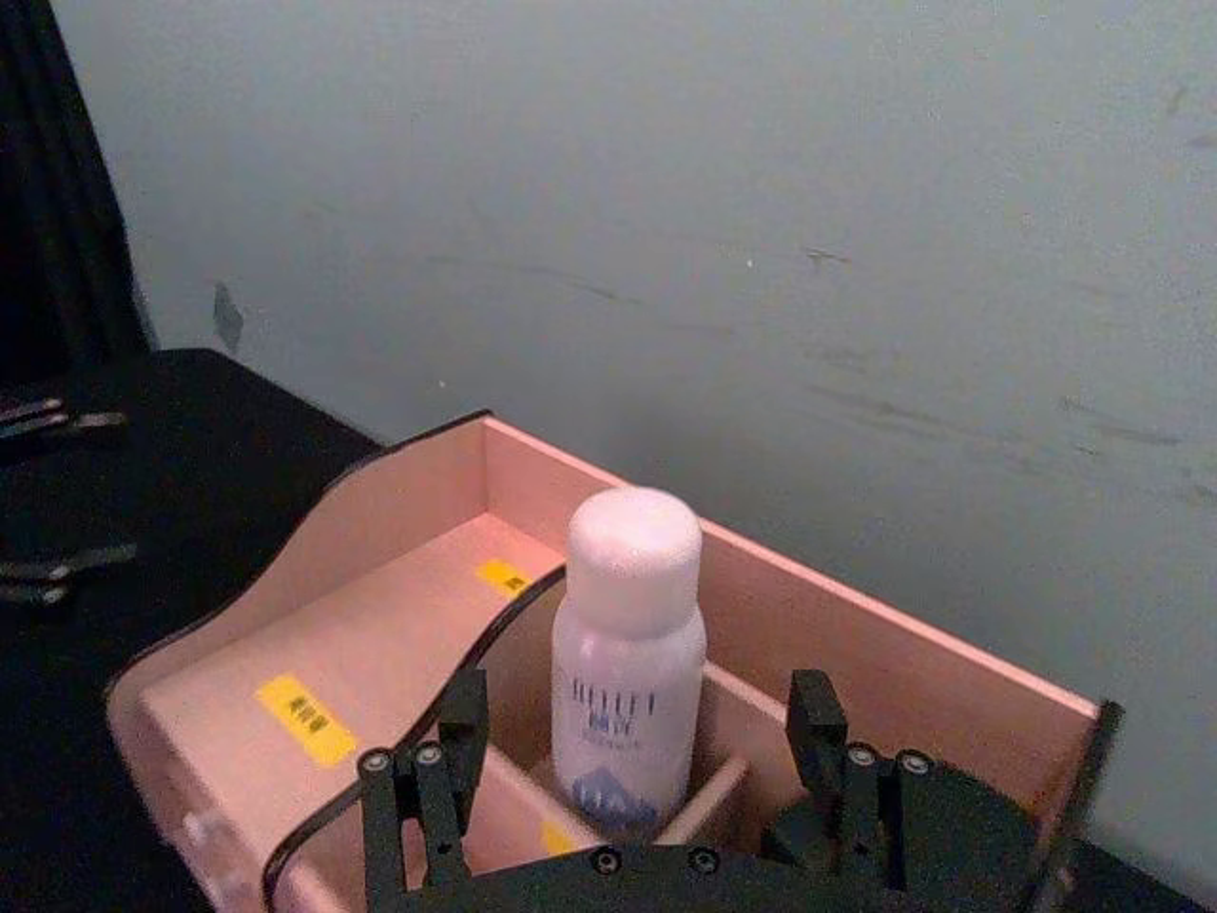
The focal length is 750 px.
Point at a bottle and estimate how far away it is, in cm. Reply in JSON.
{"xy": [628, 626], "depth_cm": 19.2}
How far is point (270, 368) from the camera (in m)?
0.719
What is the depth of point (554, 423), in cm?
47.6
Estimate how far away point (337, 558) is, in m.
0.326
